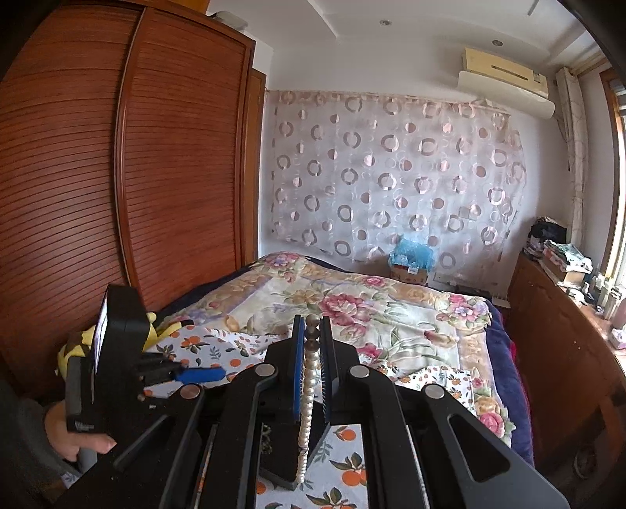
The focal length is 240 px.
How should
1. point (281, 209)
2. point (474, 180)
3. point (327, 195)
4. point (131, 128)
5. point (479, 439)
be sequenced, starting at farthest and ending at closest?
point (281, 209) → point (327, 195) → point (474, 180) → point (131, 128) → point (479, 439)

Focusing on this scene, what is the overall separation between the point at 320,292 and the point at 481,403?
943mm

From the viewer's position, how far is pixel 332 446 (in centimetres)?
27.6

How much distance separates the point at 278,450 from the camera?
0.257m

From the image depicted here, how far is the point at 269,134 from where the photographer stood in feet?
6.687

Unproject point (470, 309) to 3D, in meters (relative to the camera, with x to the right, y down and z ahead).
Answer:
(0.868, 0.246, 1.096)

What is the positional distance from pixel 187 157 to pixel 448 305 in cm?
148.9

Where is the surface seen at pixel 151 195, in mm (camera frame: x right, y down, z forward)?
(-637, -272, 774)

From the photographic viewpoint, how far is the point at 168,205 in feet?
2.864

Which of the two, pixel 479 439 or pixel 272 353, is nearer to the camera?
pixel 479 439

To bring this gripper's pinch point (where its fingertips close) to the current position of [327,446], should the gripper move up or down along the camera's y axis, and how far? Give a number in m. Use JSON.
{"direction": "down", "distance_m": 0.227}

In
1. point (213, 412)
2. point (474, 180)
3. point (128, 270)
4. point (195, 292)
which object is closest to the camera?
point (213, 412)

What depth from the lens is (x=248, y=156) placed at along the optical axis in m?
1.977

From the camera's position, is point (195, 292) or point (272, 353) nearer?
point (272, 353)

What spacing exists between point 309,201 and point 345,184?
1.216 feet

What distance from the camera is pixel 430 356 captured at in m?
0.814

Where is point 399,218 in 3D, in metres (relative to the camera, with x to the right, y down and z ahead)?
(0.727, -0.384, 1.888)

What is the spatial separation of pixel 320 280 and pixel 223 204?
685mm

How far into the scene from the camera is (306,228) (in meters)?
2.233

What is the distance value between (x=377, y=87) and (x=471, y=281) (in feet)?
5.957

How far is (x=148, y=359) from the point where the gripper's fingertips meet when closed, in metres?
0.191

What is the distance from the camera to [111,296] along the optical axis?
126 mm

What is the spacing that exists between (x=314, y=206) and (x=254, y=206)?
60.8cm

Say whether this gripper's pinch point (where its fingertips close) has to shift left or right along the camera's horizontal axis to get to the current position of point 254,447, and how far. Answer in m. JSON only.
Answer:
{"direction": "left", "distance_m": 0.017}

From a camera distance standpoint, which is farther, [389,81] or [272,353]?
[389,81]

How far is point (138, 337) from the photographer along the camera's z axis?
0.113m

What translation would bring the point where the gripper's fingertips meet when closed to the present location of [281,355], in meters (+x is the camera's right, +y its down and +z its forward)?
(-0.013, -0.001, -0.039)
